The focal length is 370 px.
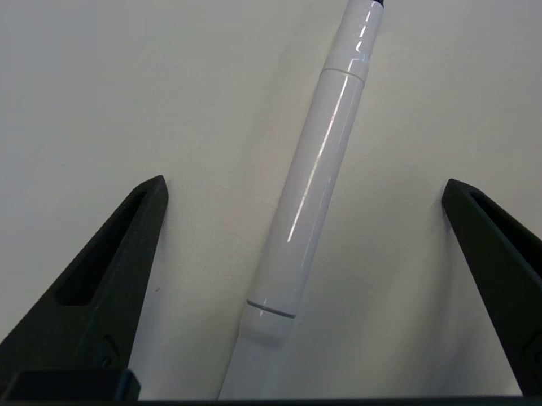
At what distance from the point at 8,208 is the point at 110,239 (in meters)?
0.069

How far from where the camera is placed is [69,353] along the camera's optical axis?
0.206ft

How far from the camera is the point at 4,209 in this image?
0.135 m

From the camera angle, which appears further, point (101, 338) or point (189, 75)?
point (189, 75)

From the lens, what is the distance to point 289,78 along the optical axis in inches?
5.57

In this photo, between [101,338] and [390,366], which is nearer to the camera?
[101,338]

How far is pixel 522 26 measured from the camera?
143 mm

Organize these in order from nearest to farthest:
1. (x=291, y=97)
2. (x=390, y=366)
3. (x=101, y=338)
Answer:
(x=101, y=338) < (x=390, y=366) < (x=291, y=97)

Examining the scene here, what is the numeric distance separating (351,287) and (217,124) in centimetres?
7.7

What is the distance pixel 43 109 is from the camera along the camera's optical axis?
14.2 cm

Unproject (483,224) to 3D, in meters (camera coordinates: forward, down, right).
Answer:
(0.094, 0.006, 0.056)

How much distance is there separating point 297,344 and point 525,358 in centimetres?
6.6

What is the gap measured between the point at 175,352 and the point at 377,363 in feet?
0.223

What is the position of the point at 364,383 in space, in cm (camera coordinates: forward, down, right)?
(11.9, 6.0, 3.1)

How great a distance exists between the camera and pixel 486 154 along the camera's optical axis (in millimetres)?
133

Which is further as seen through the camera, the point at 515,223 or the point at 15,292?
the point at 15,292

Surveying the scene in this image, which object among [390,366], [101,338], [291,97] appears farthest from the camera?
[291,97]

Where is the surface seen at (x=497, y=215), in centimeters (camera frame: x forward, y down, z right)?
(9.6, 0.3, 6.1)

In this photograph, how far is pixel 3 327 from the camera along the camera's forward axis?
12.6 cm

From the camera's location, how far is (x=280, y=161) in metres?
0.135

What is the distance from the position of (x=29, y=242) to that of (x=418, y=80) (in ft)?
0.513

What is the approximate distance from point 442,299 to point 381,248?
0.027 metres

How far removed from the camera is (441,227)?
0.128 m
